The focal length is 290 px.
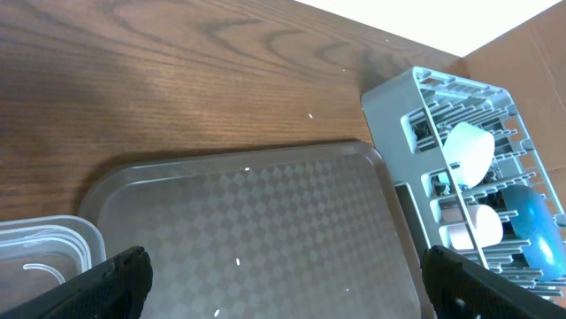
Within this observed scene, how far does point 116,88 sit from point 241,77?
0.149 m

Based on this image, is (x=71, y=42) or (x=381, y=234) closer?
(x=71, y=42)

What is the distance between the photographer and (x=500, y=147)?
73.5 cm

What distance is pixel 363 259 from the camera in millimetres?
390

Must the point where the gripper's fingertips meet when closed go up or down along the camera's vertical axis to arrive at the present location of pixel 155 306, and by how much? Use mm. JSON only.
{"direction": "down", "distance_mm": 88}

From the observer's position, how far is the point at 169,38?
33.2cm

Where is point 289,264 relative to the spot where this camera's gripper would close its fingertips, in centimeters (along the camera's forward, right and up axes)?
(22.7, 0.6, -8.3)

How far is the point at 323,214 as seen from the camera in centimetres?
37.3

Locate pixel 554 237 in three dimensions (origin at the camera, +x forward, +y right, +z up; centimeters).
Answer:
(52.7, 49.9, -14.3)

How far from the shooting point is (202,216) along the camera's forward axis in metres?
0.283

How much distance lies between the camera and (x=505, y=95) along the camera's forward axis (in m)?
0.725

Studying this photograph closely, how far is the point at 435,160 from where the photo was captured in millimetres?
418

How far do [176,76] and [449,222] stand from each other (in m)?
0.413

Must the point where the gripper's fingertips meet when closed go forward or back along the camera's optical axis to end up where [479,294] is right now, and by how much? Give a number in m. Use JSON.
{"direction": "back", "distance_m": 0.027}

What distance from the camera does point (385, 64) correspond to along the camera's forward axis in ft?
2.027

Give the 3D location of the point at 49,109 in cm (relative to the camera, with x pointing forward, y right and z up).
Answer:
(24.2, -20.1, 4.3)

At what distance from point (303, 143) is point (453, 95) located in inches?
15.67

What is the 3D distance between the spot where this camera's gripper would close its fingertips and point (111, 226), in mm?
202

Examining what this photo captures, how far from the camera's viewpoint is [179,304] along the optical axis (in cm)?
24.7

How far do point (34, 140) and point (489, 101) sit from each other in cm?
87.7

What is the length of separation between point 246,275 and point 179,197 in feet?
0.336

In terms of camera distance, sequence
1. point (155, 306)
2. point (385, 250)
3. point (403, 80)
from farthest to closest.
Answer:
point (403, 80) → point (385, 250) → point (155, 306)

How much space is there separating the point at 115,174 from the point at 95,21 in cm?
16.5

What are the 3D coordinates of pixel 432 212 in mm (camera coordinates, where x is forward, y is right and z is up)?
(423, 217, -77)

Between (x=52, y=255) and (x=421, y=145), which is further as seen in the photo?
(x=421, y=145)

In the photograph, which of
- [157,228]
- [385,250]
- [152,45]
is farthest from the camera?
[385,250]

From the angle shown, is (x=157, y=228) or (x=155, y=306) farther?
(x=157, y=228)
